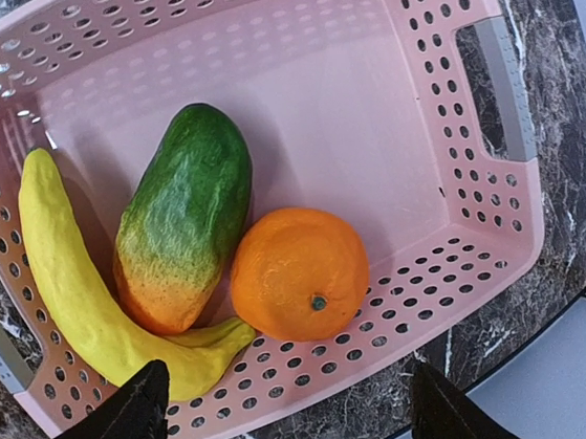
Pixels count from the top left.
Query: Counting sideways only, which of the banana or the orange at (300, 273) sits farther from the right side of the frame?
a: the banana b: the orange
Result: a
Query: A graduated filter darkens the photo progressively toward its bottom edge. Which of the grey handle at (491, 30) or the banana gets darkened more?
a: the grey handle b: the banana
Result: b
Query: Which direction, left or right from the camera's perspective, does the grey handle travel if someone pushes it directly toward the orange at (300, 273)?
a: left b: right
Result: a
Query: Because of the banana, which side of the frame is the risky lane, right or left?
a: right b: left
Result: b
Query: If the grey handle were shoved to the left across the picture, would it head toward the edge or the middle?
a: the middle b: the edge
Result: a
